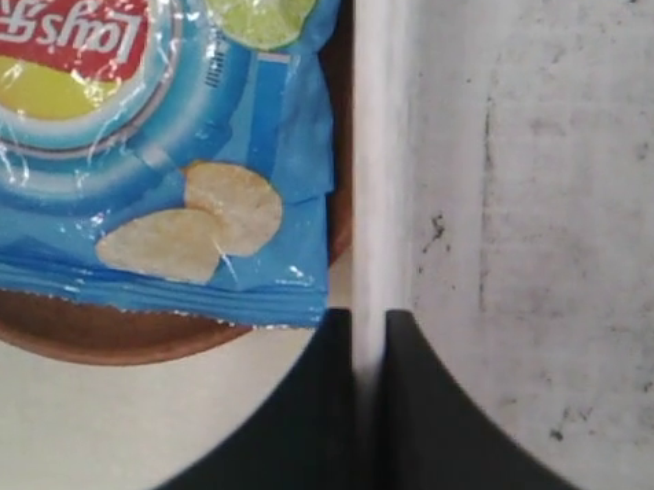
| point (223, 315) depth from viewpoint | 161 millimetres |
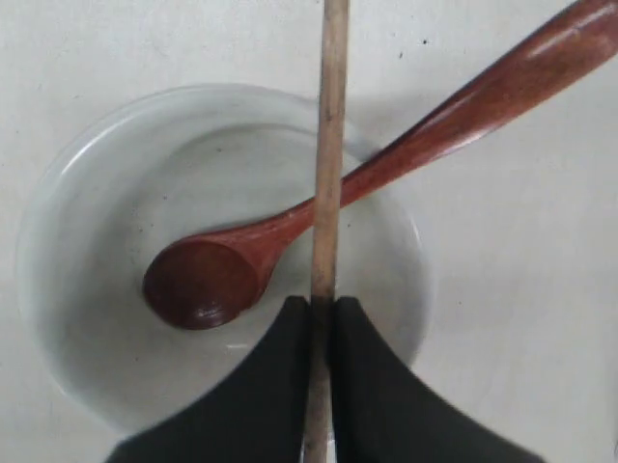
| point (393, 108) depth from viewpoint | 190 millimetres |
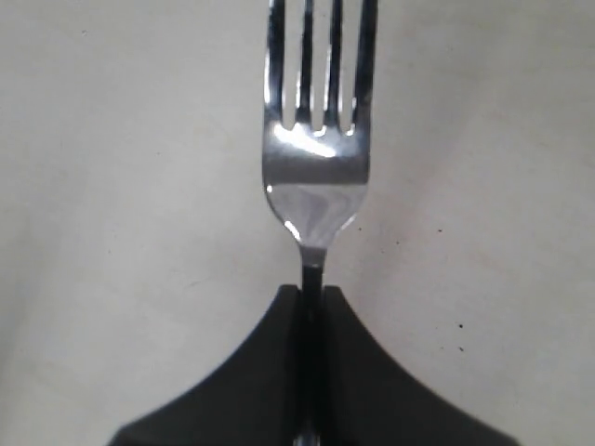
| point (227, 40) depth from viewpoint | 188 millimetres |
